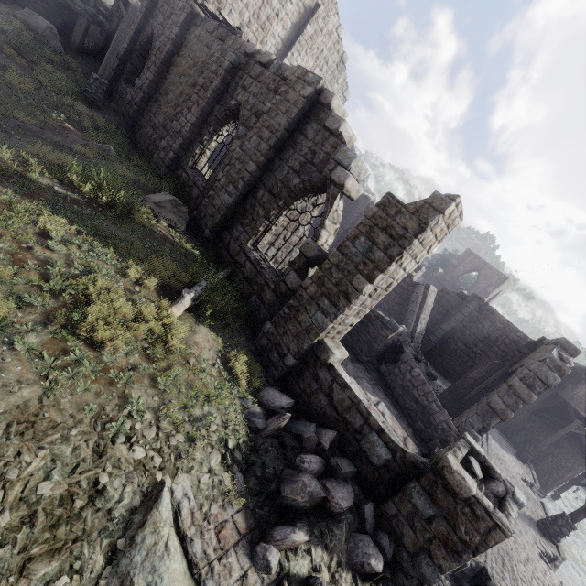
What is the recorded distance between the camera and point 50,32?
14.9 m

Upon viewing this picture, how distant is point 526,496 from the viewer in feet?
51.8

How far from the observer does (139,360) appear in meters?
4.96

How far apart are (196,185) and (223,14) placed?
662 centimetres

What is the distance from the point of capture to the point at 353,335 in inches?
465

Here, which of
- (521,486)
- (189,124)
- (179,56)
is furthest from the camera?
(521,486)

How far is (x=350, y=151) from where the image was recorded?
7703 mm

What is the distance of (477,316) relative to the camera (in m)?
22.0

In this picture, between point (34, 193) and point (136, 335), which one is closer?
point (136, 335)

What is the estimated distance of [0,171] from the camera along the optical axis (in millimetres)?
6000

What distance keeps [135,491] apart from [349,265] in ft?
18.5

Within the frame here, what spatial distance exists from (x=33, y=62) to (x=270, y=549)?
65.0 ft

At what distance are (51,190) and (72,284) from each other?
3.55m

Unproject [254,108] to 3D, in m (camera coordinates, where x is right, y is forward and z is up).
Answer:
(-1.35, 10.18, 6.41)

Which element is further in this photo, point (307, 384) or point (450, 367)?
point (450, 367)

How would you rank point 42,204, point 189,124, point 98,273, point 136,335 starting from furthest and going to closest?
1. point 189,124
2. point 42,204
3. point 98,273
4. point 136,335

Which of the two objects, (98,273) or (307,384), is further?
(307,384)

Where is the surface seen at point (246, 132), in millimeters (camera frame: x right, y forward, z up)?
(-1609, 10195, 5591)

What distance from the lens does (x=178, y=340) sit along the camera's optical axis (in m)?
5.98

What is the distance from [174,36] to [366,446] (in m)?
18.3

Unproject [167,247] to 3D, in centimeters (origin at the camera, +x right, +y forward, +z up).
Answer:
(-350, 814, 126)

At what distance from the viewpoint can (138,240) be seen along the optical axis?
293 inches

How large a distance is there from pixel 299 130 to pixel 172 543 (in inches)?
381
